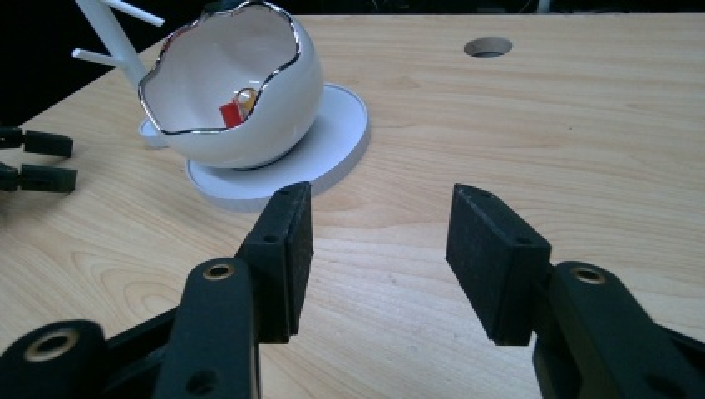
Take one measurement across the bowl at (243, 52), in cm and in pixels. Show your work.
Real size ~ 12.2 cm
Edge pixels: (162, 135), (310, 42)
Apparent size = sqrt((310 - 162)**2 + (135 - 42)**2) = 175 px
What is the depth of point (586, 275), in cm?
6.8
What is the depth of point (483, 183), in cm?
25.6
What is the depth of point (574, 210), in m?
0.226
